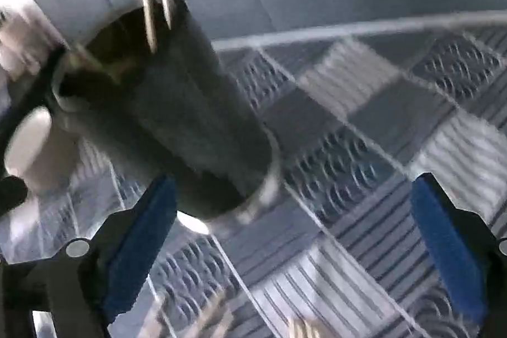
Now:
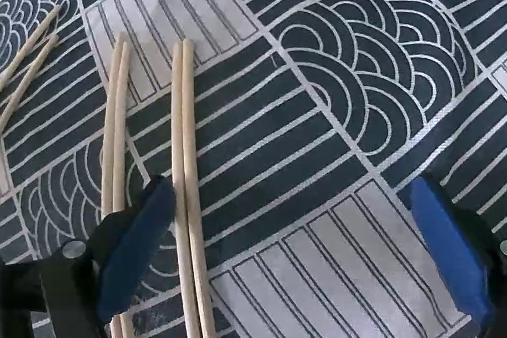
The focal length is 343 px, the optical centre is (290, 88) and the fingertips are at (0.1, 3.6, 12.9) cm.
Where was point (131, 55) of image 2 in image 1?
[305, 334]
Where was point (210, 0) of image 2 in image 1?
[355, 287]
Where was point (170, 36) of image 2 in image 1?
[332, 318]
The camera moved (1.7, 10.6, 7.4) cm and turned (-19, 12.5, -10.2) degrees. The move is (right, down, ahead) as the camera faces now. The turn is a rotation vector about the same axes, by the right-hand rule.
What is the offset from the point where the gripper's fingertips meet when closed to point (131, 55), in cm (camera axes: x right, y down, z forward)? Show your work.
In image 1: (305, 334)
Lens distortion: too large to triangulate
Depth by eye ~ 14.8 cm
Right of the camera ~ -7.4 cm
Down from the camera ~ -1.5 cm
From the fingertips = (right, down, depth) - fingertips = (-7.4, -1.5, 14.8) - (0.1, 3.6, 12.9) = (-7.5, -5.1, 1.9) cm
Would the fingertips close on that exact spot? no
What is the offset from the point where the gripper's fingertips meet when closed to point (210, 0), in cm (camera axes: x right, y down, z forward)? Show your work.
In image 1: (355, 287)
Lens distortion: too large to triangulate
Depth by eye ~ 15.9 cm
Right of the camera ~ -3.9 cm
Down from the camera ~ -4.3 cm
From the fingertips = (right, down, depth) - fingertips = (-3.9, -4.3, 15.9) - (0.1, 3.6, 12.9) = (-4.0, -7.9, 3.0) cm
Would the fingertips close on that exact spot? no
